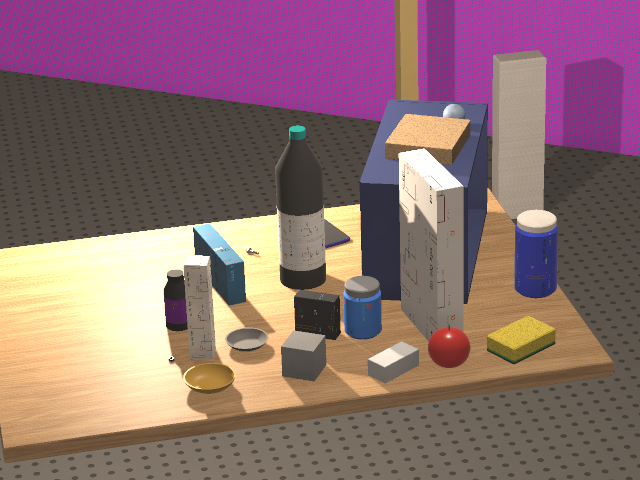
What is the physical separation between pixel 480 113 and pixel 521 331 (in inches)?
21.51

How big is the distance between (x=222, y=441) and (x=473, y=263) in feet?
3.946

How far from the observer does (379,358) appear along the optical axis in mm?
3454

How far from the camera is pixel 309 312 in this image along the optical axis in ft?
11.731

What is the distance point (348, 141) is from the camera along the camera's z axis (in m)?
6.386

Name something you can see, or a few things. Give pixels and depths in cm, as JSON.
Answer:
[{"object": "block", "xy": [303, 355], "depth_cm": 344.0}, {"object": "bowl", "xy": [209, 377], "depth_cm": 347.1}]

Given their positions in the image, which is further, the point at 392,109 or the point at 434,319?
the point at 392,109

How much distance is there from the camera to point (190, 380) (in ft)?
11.329

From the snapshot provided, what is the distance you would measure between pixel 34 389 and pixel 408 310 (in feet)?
2.273

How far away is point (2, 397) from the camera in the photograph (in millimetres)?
3442

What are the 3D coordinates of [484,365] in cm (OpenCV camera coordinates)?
(28.7, 21.9, 348.7)

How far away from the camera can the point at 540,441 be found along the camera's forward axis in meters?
4.758

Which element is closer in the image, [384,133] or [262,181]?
[384,133]

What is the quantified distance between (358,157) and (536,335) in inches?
110.48

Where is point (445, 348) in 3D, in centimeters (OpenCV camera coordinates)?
(21.7, 18.7, 344.3)

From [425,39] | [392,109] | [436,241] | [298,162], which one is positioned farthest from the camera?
[425,39]

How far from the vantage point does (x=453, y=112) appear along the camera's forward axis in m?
3.807

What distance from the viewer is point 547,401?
4.921m
